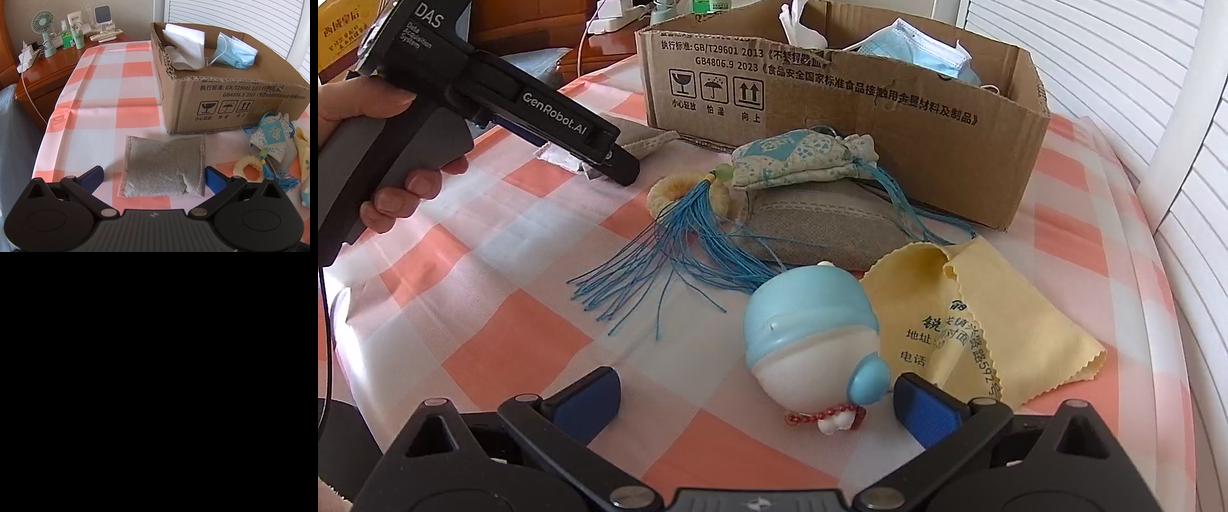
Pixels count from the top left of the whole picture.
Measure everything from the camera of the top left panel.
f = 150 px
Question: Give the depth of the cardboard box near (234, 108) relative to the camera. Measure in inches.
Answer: 6.0in

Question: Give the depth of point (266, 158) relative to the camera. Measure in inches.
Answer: 5.8in

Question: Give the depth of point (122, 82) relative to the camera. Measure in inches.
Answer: 9.7in

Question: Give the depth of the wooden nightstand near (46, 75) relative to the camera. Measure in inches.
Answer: 15.3in

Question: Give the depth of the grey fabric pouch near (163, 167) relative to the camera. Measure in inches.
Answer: 5.3in

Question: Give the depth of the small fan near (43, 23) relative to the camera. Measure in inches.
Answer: 15.3in

